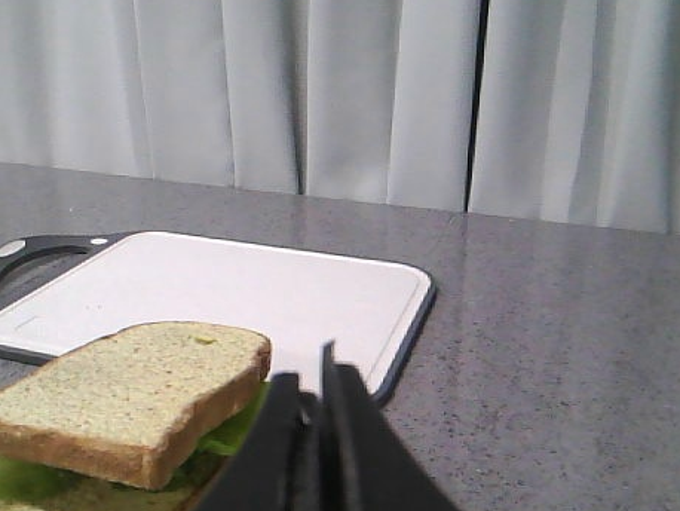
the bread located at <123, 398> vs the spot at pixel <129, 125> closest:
bread located at <123, 398>
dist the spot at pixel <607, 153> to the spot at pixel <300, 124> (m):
0.334
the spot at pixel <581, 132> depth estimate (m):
0.759
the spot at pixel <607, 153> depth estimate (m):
0.760
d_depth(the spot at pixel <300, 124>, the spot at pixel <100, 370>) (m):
0.475
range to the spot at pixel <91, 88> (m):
0.902
